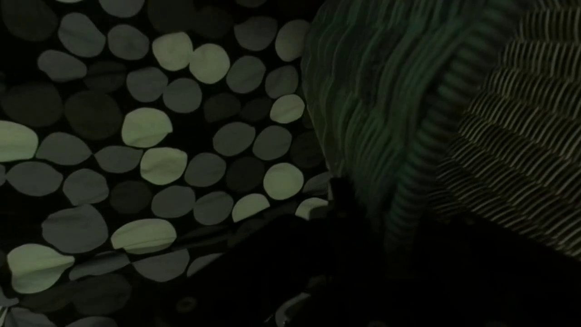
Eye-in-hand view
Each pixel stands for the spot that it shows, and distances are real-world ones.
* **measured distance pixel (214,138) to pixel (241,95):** 0.064 m
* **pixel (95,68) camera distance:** 0.336 m
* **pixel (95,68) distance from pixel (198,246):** 0.278 m
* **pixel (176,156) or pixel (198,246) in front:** pixel (176,156)
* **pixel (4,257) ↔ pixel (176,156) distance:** 0.280 m
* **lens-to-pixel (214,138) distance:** 0.403 m
